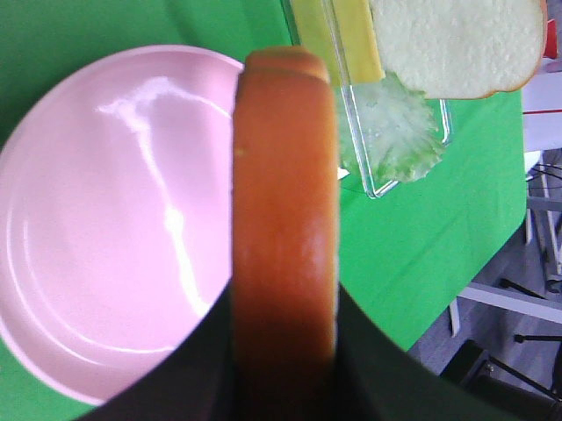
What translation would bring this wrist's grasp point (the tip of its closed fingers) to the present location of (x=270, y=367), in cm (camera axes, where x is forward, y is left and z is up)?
(-4.6, 0.2, 0.1)

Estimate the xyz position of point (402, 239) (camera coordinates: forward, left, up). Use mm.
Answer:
(463, -132, -52)

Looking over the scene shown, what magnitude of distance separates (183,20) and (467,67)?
23.1cm

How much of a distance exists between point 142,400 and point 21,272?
0.593 feet

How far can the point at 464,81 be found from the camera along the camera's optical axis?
1.197 feet

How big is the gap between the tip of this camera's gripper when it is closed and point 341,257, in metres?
0.28

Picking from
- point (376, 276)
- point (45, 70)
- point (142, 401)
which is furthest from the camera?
point (376, 276)

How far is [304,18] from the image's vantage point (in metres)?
0.33

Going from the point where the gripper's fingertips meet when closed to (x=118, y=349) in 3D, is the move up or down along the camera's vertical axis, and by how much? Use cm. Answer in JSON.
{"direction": "down", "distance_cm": 5.8}

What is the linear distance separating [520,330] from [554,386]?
69.6 cm

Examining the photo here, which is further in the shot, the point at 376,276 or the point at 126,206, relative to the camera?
the point at 376,276

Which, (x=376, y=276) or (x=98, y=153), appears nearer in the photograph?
(x=98, y=153)

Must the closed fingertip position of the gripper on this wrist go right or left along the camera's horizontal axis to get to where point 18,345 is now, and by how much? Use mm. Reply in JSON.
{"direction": "left", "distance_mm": 117}

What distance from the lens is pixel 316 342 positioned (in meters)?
0.07

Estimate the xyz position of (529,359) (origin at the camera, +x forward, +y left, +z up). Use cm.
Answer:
(283.0, -162.3, -108.8)

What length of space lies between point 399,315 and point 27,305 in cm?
37.1

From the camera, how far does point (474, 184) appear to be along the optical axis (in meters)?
0.57

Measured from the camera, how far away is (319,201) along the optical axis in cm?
7.1

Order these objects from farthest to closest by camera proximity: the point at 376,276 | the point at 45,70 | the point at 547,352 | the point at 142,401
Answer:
the point at 547,352 > the point at 376,276 > the point at 45,70 > the point at 142,401

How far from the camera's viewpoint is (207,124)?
0.27 metres

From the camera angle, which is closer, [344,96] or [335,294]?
[335,294]

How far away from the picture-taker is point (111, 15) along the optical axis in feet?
0.81

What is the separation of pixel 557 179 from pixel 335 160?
3185 mm

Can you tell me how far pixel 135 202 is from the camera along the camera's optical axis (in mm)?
255

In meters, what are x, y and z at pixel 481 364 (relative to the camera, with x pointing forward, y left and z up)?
(0.544, -0.252, -0.216)

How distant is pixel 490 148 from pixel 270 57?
582 millimetres

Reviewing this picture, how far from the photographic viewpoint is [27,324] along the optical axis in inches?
8.14
